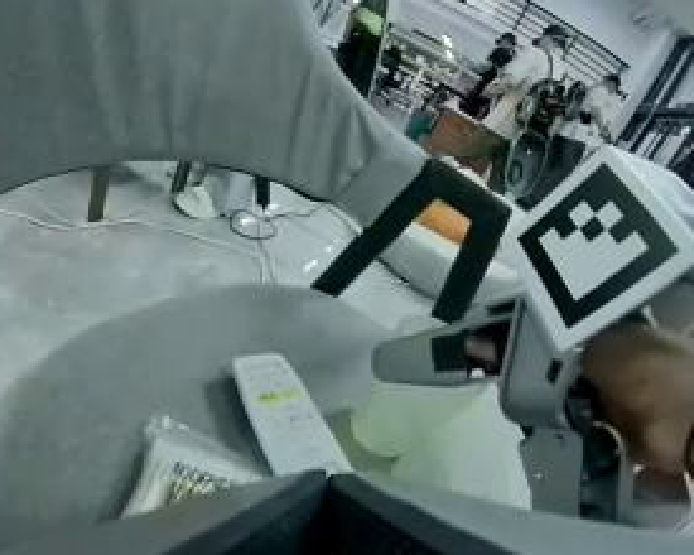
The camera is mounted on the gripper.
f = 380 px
How far is it from the surface at <329, 109> over to the surface at <190, 18> in inches? A rough figure will do.
Answer:
7 inches
Tell me how far it is between the surface at <657, 374> and the remote at <278, 409>. (in inches) A rough figure will do.
Answer:
9 inches
I'd like the distance from the camera to the remote at <278, 409>. (in inches) A rough figure will do.
Answer:
10 inches
Please estimate how far the surface at <440, 129> lies from the surface at <135, 26>. (in inches) A rough figure will do.
Answer:
133 inches
Estimate how far from the lens the surface at <657, 374> is. (in inches) A rough figure will do.
Answer:
6 inches
Who is nearer to the camera, the surface at <329, 109> or the surface at <135, 26>?
Answer:
The surface at <135, 26>
